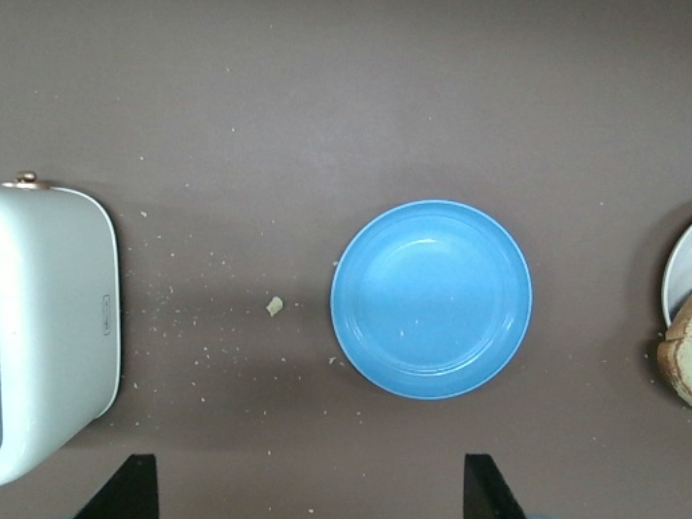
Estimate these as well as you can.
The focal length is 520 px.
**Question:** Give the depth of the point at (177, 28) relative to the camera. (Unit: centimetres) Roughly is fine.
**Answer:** Its depth is about 50 cm.

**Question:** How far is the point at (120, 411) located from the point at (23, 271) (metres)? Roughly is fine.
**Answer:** My estimate is 0.23 m.

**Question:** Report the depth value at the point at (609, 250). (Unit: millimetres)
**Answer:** I'd say 535 mm.

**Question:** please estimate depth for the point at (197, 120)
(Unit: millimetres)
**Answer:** 506 mm from the camera.

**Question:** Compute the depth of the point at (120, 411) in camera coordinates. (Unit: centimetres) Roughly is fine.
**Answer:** I'd say 53 cm.

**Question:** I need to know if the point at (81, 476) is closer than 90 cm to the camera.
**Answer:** yes

